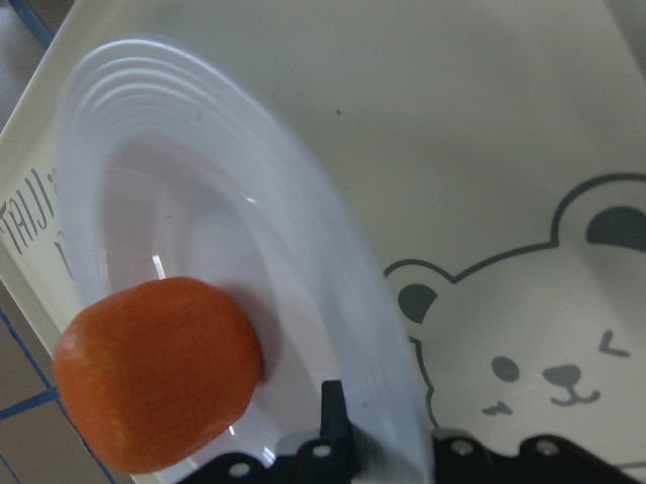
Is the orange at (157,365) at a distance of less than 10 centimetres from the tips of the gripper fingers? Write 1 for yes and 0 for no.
1
